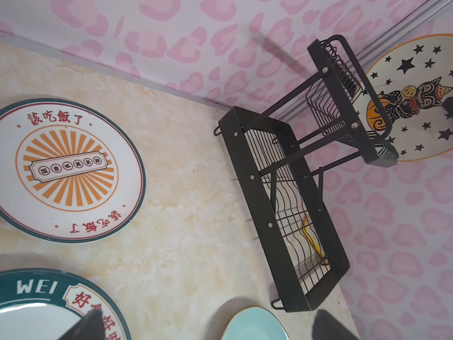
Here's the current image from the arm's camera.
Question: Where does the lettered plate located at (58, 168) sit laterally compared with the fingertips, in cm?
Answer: left 17.8

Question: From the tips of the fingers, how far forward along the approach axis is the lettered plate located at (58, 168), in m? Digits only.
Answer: 0.196

